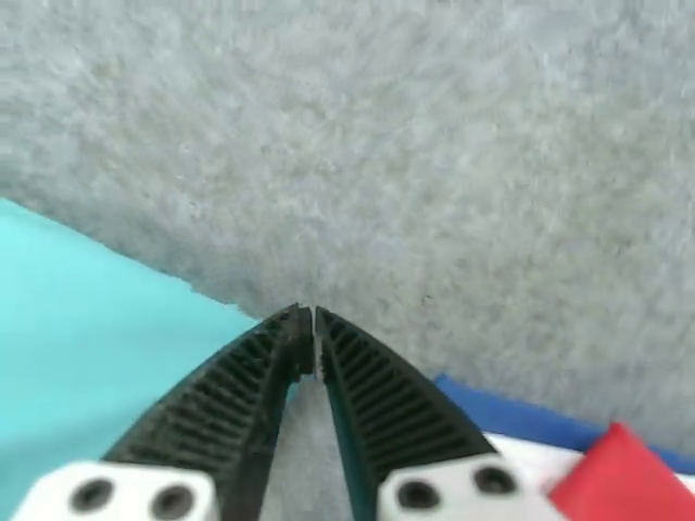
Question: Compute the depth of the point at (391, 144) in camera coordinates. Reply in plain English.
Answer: I'd estimate 16.1 cm.

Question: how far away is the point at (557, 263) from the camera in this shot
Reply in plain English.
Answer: 17.5 cm, roughly.

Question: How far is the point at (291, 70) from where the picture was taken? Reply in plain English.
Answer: Estimated at 15.4 cm.

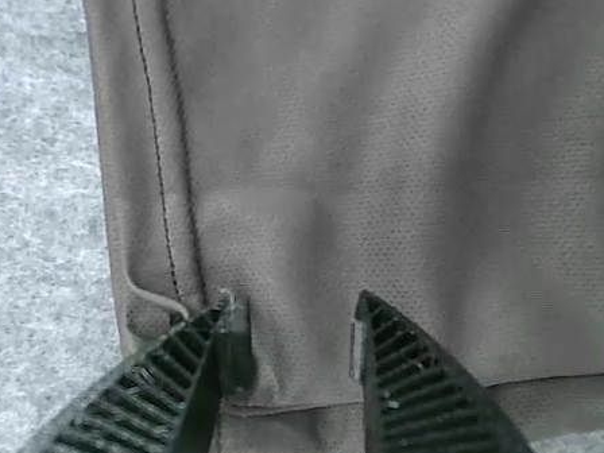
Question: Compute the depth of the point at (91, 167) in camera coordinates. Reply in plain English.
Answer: I'd estimate 15.2 cm.

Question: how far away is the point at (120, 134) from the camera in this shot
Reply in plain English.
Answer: 14.7 cm, roughly.

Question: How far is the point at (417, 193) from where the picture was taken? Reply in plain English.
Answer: Estimated at 14.6 cm.

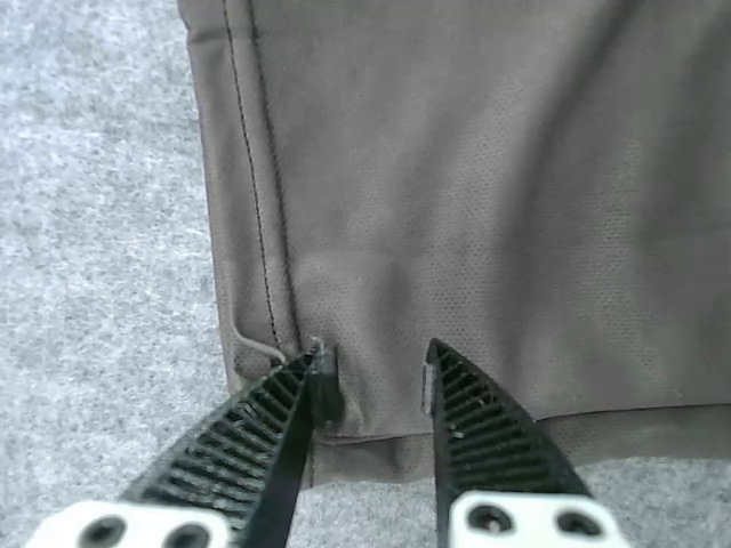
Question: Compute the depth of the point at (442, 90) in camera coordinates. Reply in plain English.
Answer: I'd estimate 14.6 cm.

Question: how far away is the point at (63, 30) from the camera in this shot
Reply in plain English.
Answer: 15.0 cm, roughly.

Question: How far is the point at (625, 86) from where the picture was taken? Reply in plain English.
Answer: Estimated at 14.3 cm.

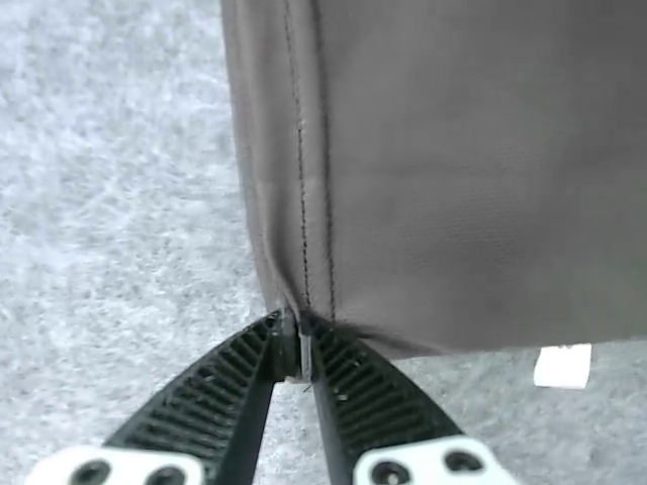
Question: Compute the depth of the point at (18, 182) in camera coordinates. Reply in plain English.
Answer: I'd estimate 12.5 cm.

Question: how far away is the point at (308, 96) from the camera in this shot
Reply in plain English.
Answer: 10.7 cm, roughly.

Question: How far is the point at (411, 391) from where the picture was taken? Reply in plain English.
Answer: Estimated at 9.3 cm.

